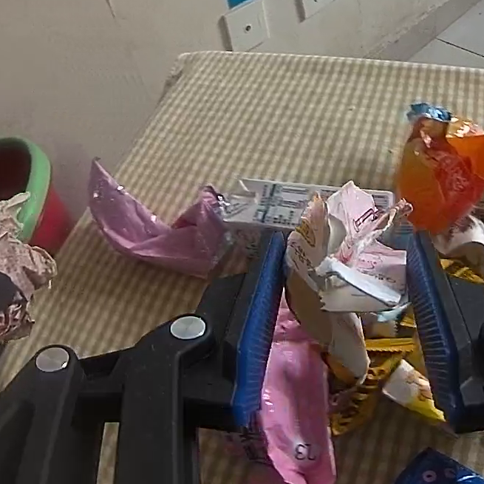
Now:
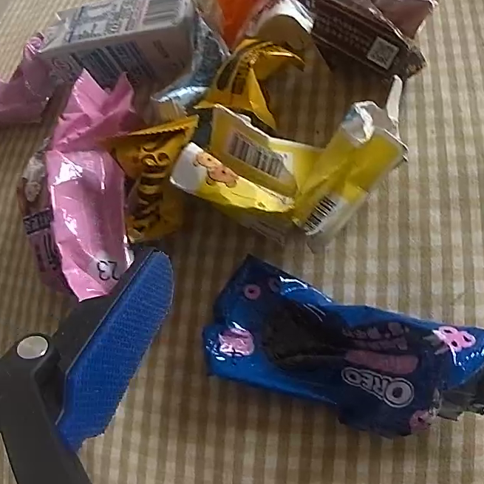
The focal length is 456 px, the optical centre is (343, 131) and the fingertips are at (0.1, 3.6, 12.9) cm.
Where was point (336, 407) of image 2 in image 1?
out of view
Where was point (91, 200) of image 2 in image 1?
[291, 388]
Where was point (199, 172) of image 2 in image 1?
[412, 389]
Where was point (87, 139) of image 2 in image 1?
[292, 334]
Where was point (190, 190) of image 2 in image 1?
[400, 402]
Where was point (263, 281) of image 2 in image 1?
[440, 469]
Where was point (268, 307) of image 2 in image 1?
out of view
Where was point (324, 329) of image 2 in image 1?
out of view
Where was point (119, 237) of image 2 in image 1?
[318, 425]
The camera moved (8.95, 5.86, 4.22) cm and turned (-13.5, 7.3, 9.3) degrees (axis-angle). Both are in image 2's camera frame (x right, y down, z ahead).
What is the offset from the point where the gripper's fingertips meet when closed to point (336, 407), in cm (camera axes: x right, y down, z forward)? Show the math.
In image 1: out of view, so can't triangulate
Depth ≈ 16.9 cm
Right of the camera ≈ -0.3 cm
Down from the camera ≈ 11.8 cm
Offset = (right, down, depth) - fingertips = (-0.3, 11.8, 16.9) - (0.1, 3.6, 12.9) = (-0.4, 8.2, 4.0) cm
Between the fingers? no
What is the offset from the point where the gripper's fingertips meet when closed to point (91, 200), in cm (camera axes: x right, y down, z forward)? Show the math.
In image 1: (291, 388)
Lens distortion: too large to triangulate
Depth ≈ 20.2 cm
Right of the camera ≈ -12.6 cm
Down from the camera ≈ 3.5 cm
Offset = (right, down, depth) - fingertips = (-12.6, 3.5, 20.2) - (0.1, 3.6, 12.9) = (-12.7, -0.1, 7.3) cm
Between the fingers? no
